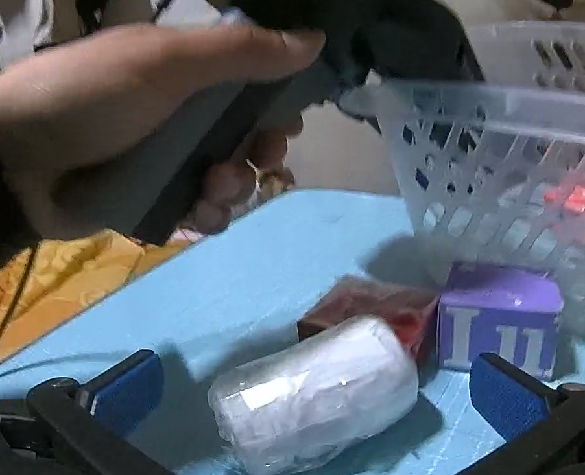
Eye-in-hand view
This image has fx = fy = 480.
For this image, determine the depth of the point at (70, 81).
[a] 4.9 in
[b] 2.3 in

[a]

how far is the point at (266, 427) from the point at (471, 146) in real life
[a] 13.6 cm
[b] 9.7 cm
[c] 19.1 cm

[a]

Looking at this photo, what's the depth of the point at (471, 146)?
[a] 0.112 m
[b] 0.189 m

[b]

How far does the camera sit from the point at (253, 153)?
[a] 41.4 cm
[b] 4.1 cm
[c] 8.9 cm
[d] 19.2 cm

[d]

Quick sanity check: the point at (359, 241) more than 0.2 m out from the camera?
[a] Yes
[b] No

[a]

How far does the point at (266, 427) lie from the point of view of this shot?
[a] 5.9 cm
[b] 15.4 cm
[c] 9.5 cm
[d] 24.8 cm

[b]

